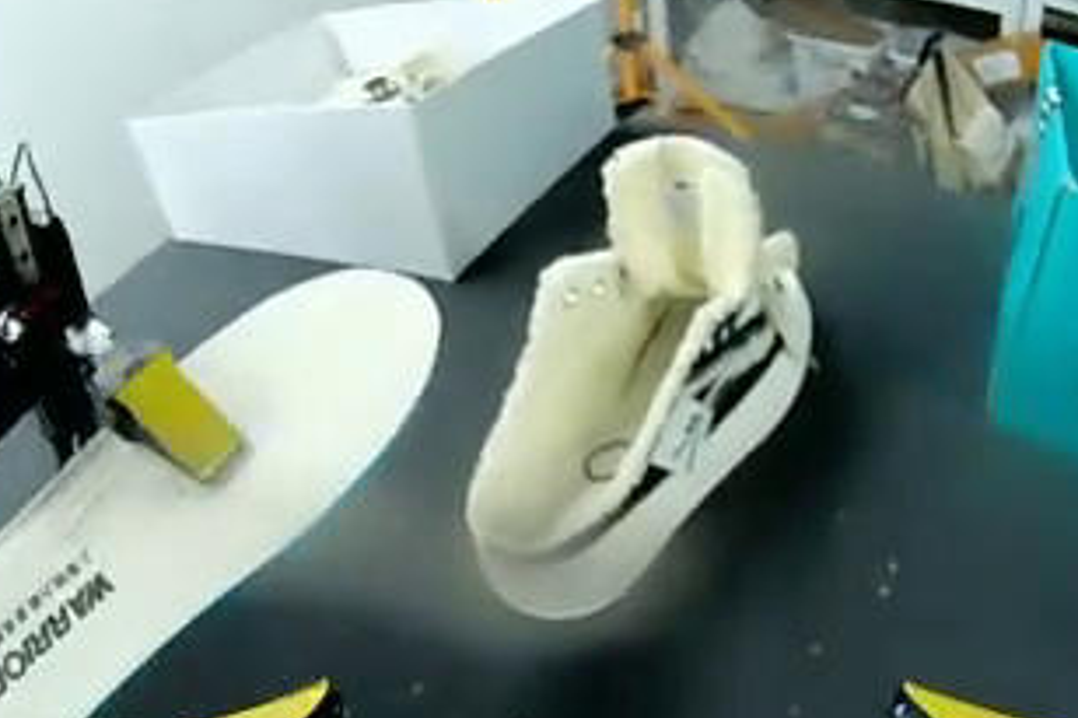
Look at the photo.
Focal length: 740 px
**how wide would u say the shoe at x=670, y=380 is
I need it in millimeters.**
124

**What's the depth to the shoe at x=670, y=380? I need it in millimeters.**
304

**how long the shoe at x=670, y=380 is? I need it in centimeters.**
21.3

